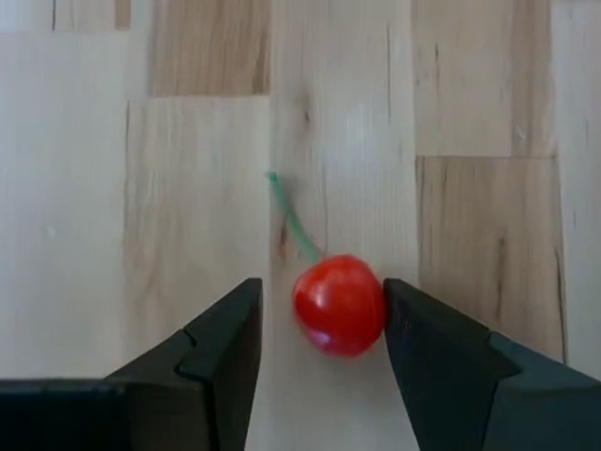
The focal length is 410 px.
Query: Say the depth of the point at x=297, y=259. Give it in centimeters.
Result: 11.9 centimeters
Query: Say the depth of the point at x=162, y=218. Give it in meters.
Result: 0.120 meters
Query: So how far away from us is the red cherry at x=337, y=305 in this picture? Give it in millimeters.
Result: 102 millimeters
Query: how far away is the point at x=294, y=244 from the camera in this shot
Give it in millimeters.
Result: 119 millimeters
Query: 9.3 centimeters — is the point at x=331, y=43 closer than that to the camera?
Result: no
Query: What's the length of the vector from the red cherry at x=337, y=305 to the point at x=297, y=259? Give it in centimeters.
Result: 2.2 centimeters
